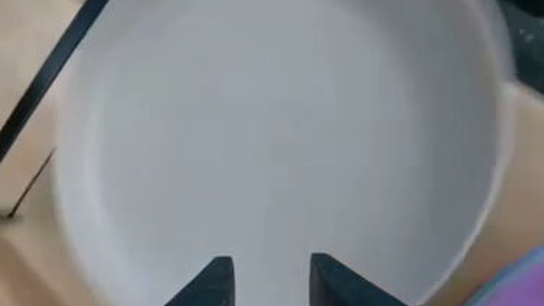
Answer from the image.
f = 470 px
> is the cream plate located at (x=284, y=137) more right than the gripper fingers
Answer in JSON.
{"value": true}
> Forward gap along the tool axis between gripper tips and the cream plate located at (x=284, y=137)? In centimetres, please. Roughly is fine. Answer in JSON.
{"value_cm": 11}
